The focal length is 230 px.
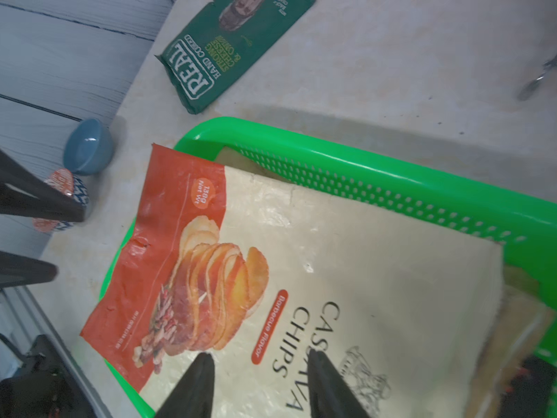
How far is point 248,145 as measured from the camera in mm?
246

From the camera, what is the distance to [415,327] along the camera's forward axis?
0.482 ft

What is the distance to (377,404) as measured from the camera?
0.441 ft

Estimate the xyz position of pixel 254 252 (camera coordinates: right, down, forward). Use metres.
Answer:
(-0.020, 0.033, 0.187)

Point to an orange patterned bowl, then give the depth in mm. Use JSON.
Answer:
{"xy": [62, 180], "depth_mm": 424}

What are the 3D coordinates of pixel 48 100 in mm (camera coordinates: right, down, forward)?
(-464, -203, 447)

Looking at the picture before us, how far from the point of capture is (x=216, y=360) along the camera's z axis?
171 millimetres

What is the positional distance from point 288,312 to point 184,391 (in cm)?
10.7

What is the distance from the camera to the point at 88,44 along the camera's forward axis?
471mm

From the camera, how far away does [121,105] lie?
509mm

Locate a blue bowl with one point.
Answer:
(88, 146)

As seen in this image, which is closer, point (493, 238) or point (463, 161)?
point (493, 238)

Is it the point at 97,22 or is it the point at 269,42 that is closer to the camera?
the point at 269,42

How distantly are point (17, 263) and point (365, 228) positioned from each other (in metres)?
0.23

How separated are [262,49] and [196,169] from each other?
27.5 centimetres

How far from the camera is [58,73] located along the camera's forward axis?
0.45m

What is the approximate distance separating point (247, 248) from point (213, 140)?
135 millimetres

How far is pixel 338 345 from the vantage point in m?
0.15

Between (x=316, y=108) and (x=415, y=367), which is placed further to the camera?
(x=316, y=108)
